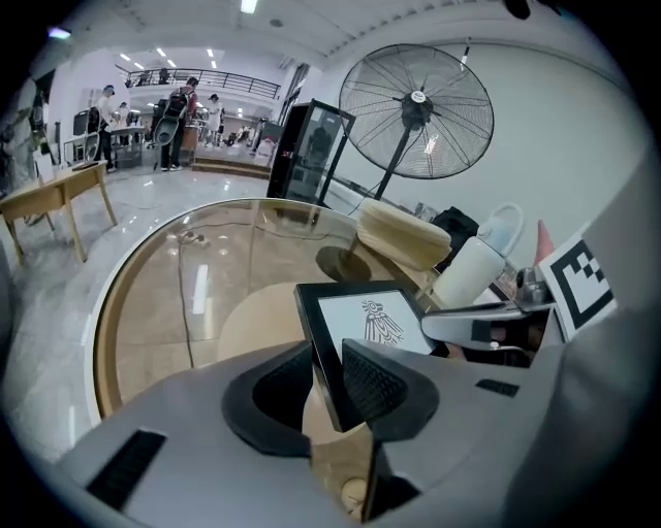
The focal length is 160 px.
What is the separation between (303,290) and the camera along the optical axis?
0.12m

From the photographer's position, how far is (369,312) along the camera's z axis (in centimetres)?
13.6

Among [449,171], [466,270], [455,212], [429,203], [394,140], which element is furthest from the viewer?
[429,203]

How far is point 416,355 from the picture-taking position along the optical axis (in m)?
0.07

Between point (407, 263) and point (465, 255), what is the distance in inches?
4.48

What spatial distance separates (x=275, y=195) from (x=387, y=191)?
119.2cm

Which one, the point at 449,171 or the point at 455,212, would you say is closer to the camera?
the point at 449,171

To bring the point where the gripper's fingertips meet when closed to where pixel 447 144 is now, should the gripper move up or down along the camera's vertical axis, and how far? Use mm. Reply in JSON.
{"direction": "up", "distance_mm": 593}

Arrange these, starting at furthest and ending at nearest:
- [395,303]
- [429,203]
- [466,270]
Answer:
1. [429,203]
2. [466,270]
3. [395,303]

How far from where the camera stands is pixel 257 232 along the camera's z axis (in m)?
0.36

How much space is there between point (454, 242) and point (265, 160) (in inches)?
134.53

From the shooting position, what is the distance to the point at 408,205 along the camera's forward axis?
4.339 ft

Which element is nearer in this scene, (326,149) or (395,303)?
(395,303)

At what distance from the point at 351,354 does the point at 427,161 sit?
87.1 centimetres

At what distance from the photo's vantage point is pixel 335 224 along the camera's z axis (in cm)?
47.6

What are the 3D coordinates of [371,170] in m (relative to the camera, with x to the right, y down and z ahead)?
(0.502, -1.104, 1.649)

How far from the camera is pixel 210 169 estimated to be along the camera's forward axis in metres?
2.03

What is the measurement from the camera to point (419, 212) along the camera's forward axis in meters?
1.24

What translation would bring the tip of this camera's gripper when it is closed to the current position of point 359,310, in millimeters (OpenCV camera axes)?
(20, -11, 24)

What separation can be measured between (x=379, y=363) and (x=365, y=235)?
0.923 ft

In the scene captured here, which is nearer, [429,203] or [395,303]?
[395,303]

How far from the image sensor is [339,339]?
0.12 m

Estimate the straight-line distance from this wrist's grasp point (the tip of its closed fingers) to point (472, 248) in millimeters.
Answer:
266

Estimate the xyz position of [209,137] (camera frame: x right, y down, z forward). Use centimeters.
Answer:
(-298.8, -316.4, 266.5)

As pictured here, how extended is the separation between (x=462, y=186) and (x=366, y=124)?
84.3 centimetres

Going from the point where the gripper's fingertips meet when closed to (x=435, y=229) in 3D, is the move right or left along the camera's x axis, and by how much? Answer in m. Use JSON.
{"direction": "right", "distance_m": 0.196}

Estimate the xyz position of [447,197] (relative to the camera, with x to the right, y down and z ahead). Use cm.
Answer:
(93.8, -52.5, 100.2)
